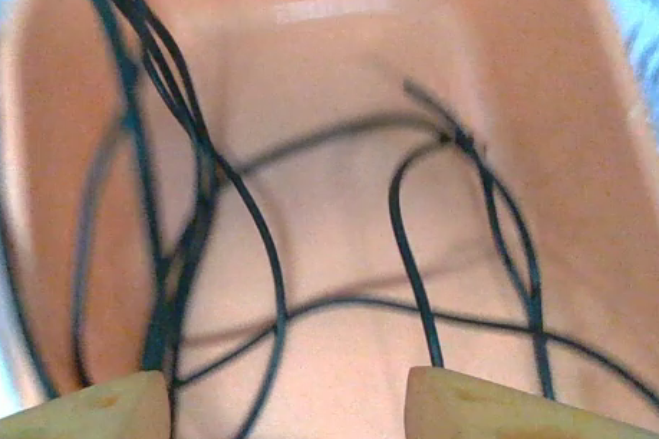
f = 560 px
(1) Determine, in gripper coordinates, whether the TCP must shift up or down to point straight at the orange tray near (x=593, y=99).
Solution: Up.
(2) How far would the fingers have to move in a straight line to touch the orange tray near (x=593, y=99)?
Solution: 0.118m.
